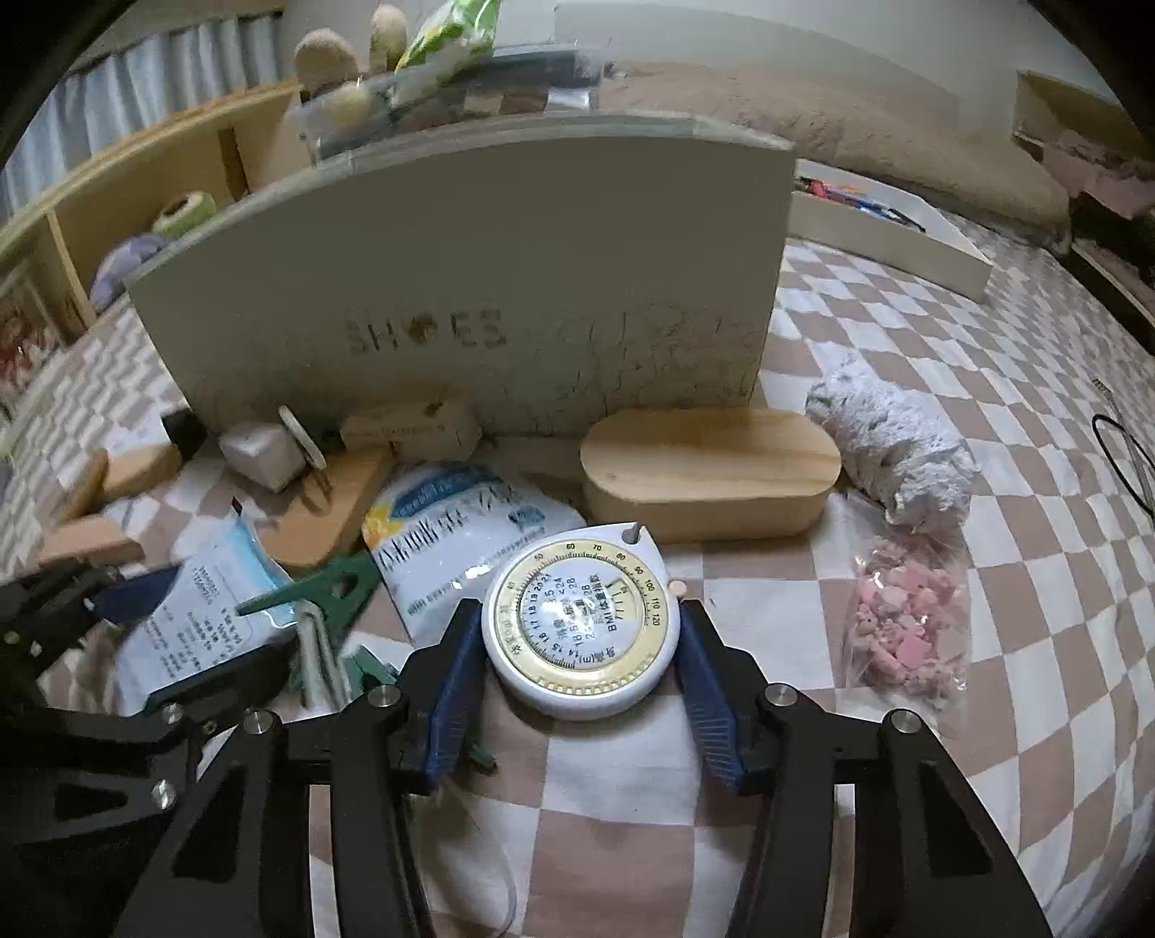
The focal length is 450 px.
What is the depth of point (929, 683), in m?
0.096
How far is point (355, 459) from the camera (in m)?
0.159
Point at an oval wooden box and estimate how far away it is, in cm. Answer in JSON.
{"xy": [712, 472], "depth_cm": 13.6}
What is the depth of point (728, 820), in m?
0.085
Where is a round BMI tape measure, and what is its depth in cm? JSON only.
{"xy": [584, 625], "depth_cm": 10.6}
